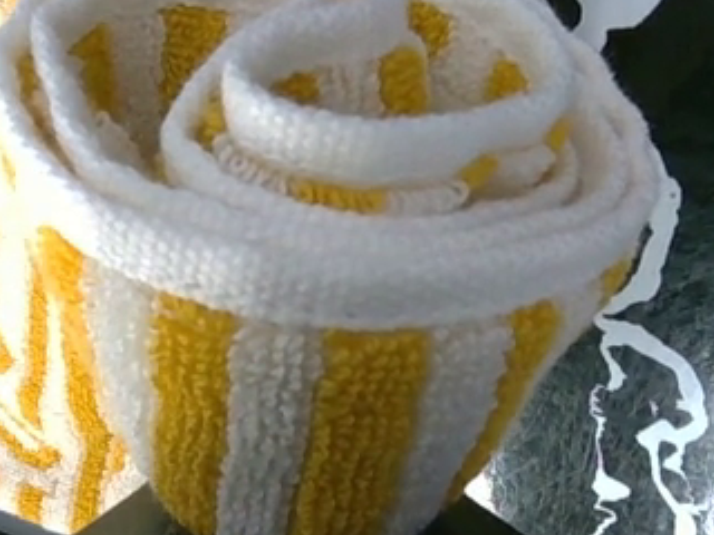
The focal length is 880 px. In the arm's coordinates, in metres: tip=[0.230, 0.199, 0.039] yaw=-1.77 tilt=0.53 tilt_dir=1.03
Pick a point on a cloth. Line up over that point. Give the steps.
Cloth: at (235, 208)
Going straight down, the gripper lands at: (378, 327)
Error right in the image ≈ 0.015 m (as if seen from straight overhead; perspective puts the point's pixel left of the landing spot)
Error up in the image ≈ 0.069 m
Image right, in the arm's axes = (cos(yaw), sin(yaw)) = (cos(-1.77), sin(-1.77)) = (-0.198, -0.980)
Image up, in the arm's axes = (-sin(yaw), cos(yaw)) = (0.980, -0.198)
Move = error right · image right + error up · image up = 0.015 · (-0.198, -0.980) + 0.069 · (0.980, -0.198) = (0.065, -0.028) m
New position = tip + move = (0.230, 0.199) + (0.065, -0.028) = (0.295, 0.171) m
Length of the move = √(0.065² + (-0.028)²) = 0.071 m
Lined up before moving (within 0.02 m)? 0.071 ≥ 0.02, so no
